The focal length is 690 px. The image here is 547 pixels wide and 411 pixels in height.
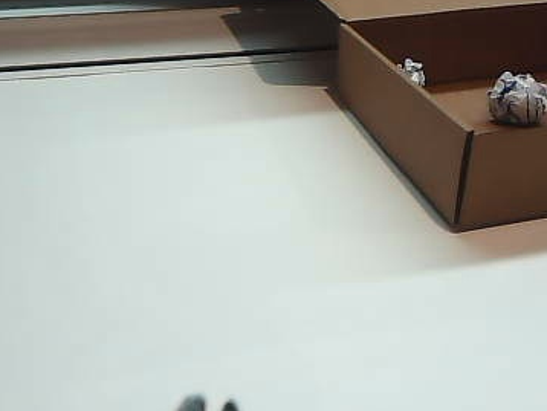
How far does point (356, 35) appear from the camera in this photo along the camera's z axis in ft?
1.570

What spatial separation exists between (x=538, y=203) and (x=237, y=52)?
1.021 feet

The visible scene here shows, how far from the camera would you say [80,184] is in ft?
1.405

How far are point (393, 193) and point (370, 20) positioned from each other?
0.511 ft

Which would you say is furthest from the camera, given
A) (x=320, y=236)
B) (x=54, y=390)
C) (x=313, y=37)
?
(x=313, y=37)

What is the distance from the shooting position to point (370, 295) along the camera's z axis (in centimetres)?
34.6

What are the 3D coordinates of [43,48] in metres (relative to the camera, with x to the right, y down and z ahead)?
(-0.206, -0.141, 0.615)

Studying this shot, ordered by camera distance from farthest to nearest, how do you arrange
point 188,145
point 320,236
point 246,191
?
point 188,145, point 246,191, point 320,236

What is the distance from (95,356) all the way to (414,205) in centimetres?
20.0

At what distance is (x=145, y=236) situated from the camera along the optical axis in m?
0.385

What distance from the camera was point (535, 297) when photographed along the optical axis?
0.345 meters

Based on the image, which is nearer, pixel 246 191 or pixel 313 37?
pixel 246 191

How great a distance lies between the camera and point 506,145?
363 millimetres

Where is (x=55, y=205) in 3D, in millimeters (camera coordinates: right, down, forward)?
(-127, 0, 409)

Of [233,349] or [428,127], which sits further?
[428,127]

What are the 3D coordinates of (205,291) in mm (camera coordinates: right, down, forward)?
(-34, 42, 348)

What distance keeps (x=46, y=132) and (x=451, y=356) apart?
1.037 ft

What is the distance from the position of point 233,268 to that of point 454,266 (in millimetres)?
115

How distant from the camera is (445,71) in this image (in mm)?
544

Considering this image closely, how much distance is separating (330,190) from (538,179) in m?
0.119

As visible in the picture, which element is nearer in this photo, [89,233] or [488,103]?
[89,233]

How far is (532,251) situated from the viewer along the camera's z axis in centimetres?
37.5

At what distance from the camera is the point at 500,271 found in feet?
1.187
